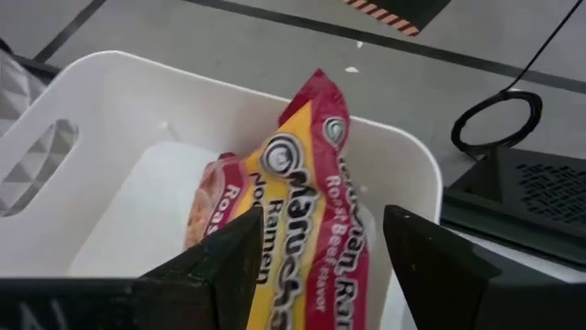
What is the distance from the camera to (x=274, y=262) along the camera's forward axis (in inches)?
4.42

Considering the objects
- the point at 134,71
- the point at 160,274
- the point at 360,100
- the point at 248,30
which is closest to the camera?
the point at 160,274

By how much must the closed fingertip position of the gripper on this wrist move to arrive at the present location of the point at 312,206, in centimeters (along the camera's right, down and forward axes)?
(-0.3, -0.3, 0.7)

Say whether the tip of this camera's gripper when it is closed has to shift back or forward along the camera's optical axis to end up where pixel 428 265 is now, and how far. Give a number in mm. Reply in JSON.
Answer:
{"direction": "back", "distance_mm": 33}

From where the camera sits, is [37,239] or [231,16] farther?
[231,16]

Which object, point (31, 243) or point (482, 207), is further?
point (482, 207)

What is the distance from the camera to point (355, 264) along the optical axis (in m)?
0.110

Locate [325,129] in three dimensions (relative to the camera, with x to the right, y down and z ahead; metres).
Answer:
(0.013, -0.015, 0.122)

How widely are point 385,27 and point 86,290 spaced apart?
5.284 ft

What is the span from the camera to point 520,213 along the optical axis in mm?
181

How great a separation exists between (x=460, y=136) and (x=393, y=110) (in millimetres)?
271

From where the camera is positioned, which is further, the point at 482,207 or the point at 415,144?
the point at 482,207

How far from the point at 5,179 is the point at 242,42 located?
1399mm

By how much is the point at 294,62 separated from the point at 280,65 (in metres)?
0.064

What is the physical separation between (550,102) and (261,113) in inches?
61.42

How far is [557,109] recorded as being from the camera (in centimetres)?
121.8

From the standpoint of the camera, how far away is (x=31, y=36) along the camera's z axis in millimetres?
1471

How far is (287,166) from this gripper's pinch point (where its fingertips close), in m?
0.026

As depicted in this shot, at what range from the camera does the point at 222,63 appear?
4.433 ft

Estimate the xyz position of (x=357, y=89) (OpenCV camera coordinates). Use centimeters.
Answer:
(27.0, -32.9, 126.3)

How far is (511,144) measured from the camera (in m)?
1.051

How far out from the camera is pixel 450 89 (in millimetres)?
1256

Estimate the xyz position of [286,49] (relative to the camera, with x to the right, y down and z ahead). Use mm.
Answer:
(-38, -541, 1375)

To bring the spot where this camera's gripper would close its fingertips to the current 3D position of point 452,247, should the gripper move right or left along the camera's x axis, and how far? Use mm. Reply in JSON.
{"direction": "right", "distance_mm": 28}

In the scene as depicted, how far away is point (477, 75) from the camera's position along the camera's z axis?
1285 mm

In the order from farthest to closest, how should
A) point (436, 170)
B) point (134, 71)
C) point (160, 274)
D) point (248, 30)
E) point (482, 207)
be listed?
point (248, 30) > point (482, 207) > point (134, 71) > point (436, 170) > point (160, 274)

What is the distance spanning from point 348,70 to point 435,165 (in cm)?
127.5
